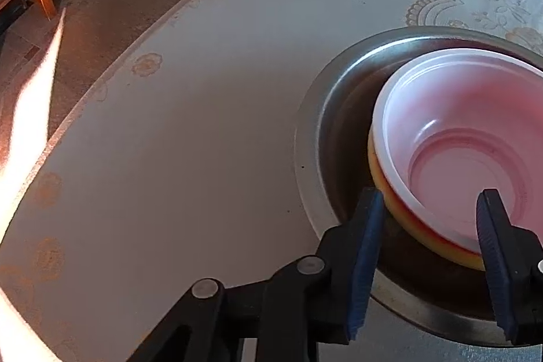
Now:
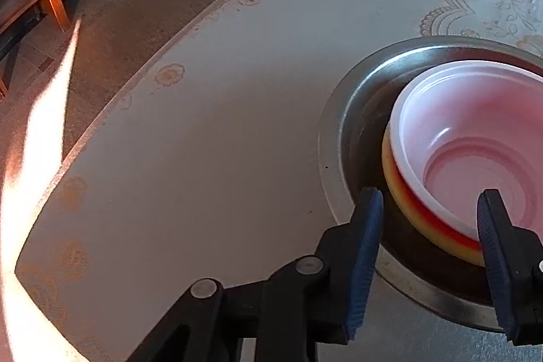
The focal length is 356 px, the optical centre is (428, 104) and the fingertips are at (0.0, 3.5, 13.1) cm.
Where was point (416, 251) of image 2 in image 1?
[398, 256]
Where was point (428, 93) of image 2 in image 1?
[414, 83]
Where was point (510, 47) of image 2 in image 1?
[499, 39]
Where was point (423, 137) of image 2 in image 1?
[408, 129]
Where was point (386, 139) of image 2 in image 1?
[370, 132]
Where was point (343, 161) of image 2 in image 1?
[321, 156]
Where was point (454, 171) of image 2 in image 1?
[441, 164]
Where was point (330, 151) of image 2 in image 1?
[307, 146]
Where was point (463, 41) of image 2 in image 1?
[451, 32]
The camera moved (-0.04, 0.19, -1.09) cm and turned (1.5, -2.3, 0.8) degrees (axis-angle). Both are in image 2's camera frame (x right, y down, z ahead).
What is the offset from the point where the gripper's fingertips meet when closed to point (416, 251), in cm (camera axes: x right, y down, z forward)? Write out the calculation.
Same point in image 1: (398, 256)
Lens distortion: too large to triangulate
Estimated depth ≈ 13.3 cm
Right of the camera ≈ -0.5 cm
Down from the camera ≈ 5.8 cm
From the fingertips = (right, down, depth) − fingertips = (-0.5, 5.8, 13.3) − (0.0, 3.5, 13.1) = (-0.5, 2.3, 0.2) cm
Between the fingers? no
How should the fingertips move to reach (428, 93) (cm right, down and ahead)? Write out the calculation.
Same point in image 1: (414, 83)
Lens distortion: small
Without the rotation = (414, 83) rotated by (-1.5, 2.3, -0.8) degrees = (428, 92)
Parallax in y = 92 − 93 = -1 px, too small to triangulate
Estimated depth ≈ 18.0 cm
Right of the camera = (x − centre x) × depth / focal length = (428 − 428) × 18.0 / 356 = 0.0 cm
Down from the camera = (y − centre y) × depth / focal length = (93 − 104) × 18.0 / 356 = -0.6 cm
From the fingertips = (right, down, depth) − fingertips = (0.0, -0.6, 18.0) − (0.0, 3.5, 13.1) = (0.0, -4.1, 4.9) cm
Between the fingers? no
